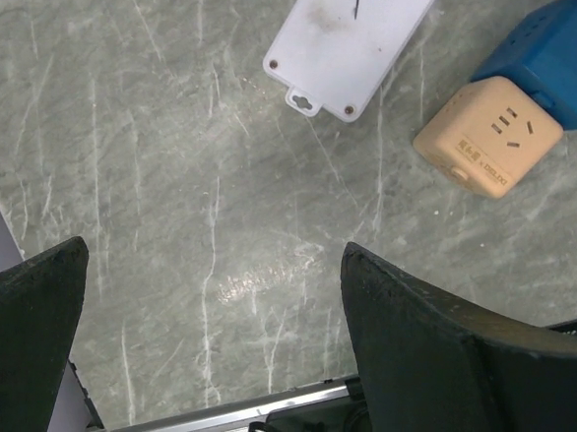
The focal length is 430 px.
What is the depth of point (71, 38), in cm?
34.5
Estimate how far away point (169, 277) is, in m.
0.376
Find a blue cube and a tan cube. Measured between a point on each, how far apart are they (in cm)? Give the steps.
Blue cube: pixel (572, 58), depth ≈ 24.2 cm
Tan cube: pixel (491, 132), depth ≈ 25.9 cm
Difference in the image plane ≈ 5.5 cm
Depth difference = 25.9 − 24.2 = 1.7 cm
Total distance = √(difference in the image plane² + depth difference²) = √(5.5² + 1.7²) = 5.8 cm
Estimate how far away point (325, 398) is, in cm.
37.7
